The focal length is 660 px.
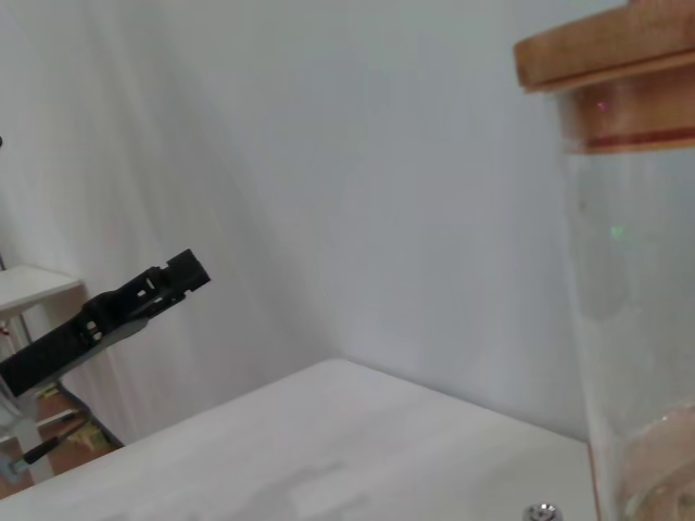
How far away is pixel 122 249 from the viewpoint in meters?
1.516

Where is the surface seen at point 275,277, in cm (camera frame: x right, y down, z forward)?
(-12.0, 2.3, 98.7)

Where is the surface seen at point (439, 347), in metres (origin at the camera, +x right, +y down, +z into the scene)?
(0.094, 0.096, 0.734)

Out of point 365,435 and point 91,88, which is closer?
point 365,435

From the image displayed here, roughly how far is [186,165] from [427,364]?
23.03 inches

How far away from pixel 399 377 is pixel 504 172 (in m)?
0.325

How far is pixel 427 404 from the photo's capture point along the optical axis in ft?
2.375

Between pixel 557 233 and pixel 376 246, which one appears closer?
pixel 557 233

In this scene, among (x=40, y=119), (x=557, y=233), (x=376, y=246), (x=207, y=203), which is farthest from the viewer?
(x=40, y=119)

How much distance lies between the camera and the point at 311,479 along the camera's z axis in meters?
0.624

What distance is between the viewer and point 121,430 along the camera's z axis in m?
2.039

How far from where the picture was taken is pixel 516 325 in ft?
2.080

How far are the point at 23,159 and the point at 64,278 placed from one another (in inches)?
15.04

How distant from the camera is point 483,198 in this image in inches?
24.36

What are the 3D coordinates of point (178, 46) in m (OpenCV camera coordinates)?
(-0.268, -0.330, 1.010)

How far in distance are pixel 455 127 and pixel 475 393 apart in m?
0.285

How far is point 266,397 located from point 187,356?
61.2 centimetres

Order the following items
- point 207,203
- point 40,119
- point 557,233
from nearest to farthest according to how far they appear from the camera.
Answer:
1. point 557,233
2. point 207,203
3. point 40,119

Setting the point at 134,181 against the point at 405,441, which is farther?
the point at 134,181

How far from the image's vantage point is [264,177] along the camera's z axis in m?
0.926

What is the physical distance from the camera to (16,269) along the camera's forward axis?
237.9 cm

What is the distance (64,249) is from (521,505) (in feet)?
5.659

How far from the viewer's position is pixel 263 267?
1.009 m
